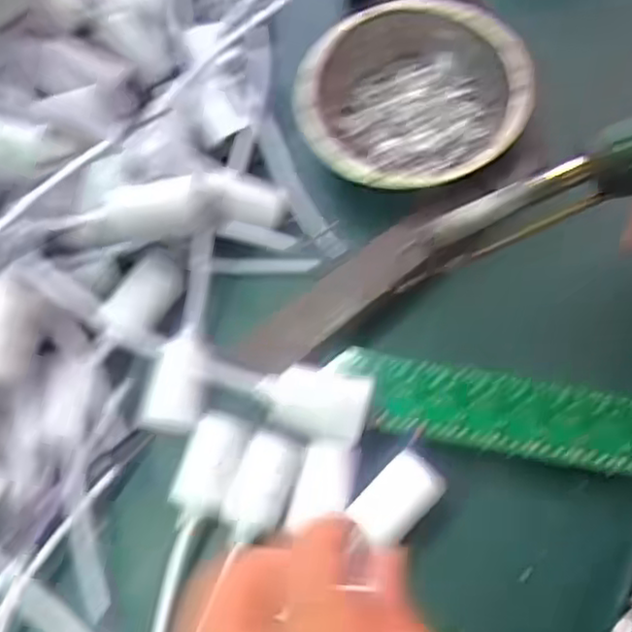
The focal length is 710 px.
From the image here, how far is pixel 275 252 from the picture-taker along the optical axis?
406mm

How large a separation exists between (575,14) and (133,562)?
0.486 metres

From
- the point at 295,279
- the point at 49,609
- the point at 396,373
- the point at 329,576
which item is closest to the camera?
the point at 329,576

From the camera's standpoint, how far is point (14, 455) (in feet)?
1.175

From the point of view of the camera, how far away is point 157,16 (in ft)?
1.471

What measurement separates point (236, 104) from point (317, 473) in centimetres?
23.2

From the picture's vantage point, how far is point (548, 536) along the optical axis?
343mm

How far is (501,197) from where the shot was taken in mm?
316

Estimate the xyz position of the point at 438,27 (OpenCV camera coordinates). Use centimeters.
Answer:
(7.2, -17.0, 41.0)

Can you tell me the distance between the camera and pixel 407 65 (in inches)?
16.63

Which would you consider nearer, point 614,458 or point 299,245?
point 614,458

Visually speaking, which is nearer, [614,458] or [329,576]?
[329,576]

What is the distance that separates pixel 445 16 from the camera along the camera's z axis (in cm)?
40.5

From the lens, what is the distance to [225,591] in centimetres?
20.0

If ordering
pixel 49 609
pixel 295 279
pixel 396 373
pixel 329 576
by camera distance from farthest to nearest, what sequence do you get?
pixel 295 279
pixel 396 373
pixel 49 609
pixel 329 576

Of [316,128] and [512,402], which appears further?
[316,128]

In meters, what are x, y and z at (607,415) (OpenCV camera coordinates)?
(0.145, 0.050, 0.347)

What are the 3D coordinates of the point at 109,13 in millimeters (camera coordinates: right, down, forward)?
(-125, -184, 432)

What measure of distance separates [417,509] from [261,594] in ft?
0.489

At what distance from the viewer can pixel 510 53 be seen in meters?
0.393

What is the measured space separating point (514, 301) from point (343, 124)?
0.146 m

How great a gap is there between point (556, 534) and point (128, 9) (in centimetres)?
38.8

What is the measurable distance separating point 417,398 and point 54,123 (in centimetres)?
23.5
